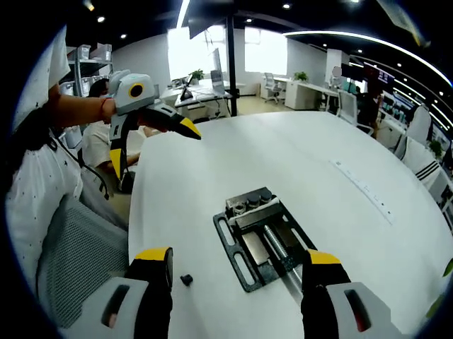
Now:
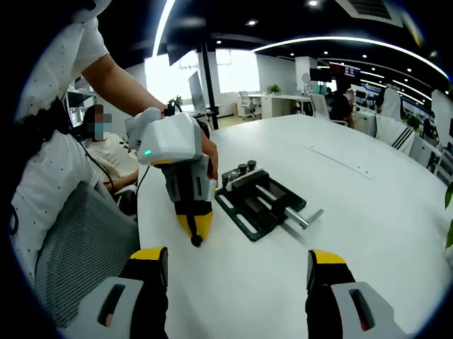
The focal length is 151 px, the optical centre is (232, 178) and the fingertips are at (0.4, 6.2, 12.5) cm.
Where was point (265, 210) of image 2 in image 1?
[268, 262]
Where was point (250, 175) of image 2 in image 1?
[261, 210]
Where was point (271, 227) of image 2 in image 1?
[270, 280]
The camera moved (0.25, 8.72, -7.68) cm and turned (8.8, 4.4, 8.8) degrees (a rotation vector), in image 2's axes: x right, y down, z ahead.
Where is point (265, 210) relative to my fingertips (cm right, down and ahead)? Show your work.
Same point in image 1: (268, 262)
Lens distortion: too large to triangulate
Depth by eye ≈ 25.1 cm
Right of the camera ≈ 5.7 cm
Down from the camera ≈ 5.4 cm
From the fingertips = (right, down, depth) - fingertips = (5.7, 5.4, 25.1) - (0.4, 6.2, 12.5) = (5.3, -0.8, 12.6) cm
Would closing now pinch that exact spot? no
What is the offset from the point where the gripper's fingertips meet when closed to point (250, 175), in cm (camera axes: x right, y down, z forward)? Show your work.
Same point in image 1: (261, 210)
Lens distortion: small
Without the rotation = (261, 210) rotated by (-8.8, -4.4, -8.8) degrees = (257, 230)
Shift in y = 230 - 175 = 55 px
Pixels from centre = 230 - 178 = 52 px
Depth = (focal length × move down - pixels from centre × move ahead) / shift = (151 × 8.72 - 52 × (-7.68)) / 55 = (1316.72 - (-399.36)) / 55 = 1716.08 / 55 = 31.2 cm
Right of the camera = (x - centre x) × depth / focal length = (250 - 232) × 31.2 / 151 = 3.7 cm
Down from the camera = (y - centre y) × depth / focal length = (175 - 178) × 31.2 / 151 = -0.6 cm
From the fingertips = (right, down, depth) - fingertips = (3.7, -0.6, 31.2) - (0.4, 6.2, 12.5) = (3.3, -6.8, 18.7) cm
Would closing now pinch that exact spot? no
